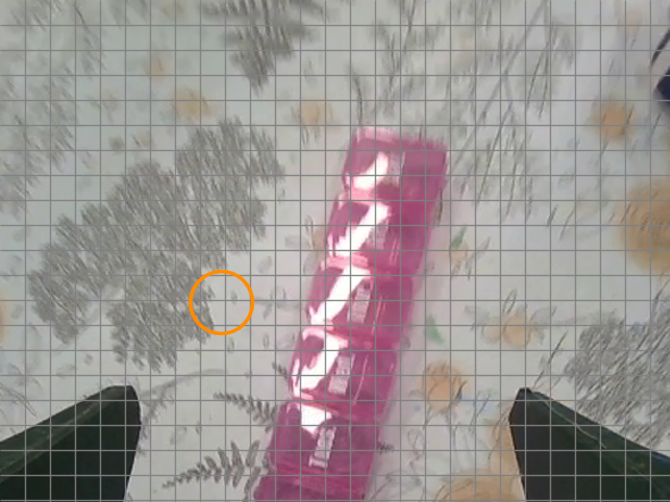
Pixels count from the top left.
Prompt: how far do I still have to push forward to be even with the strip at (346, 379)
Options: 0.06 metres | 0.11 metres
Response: 0.06 metres

